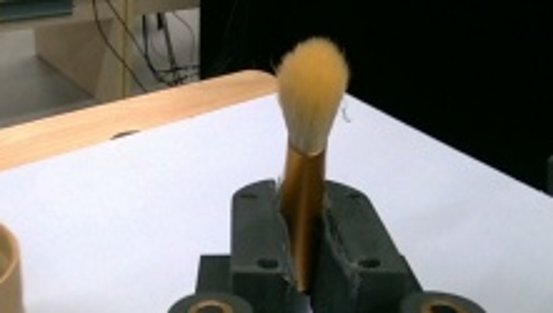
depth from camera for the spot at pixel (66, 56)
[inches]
~74.8 in
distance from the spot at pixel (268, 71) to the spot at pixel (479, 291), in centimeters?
~136.2 cm
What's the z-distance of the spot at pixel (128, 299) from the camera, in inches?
~12.4 in
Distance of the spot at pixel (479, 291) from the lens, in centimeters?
~37.7 cm
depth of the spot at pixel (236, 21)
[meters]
~1.520 m
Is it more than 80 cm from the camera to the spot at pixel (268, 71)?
yes
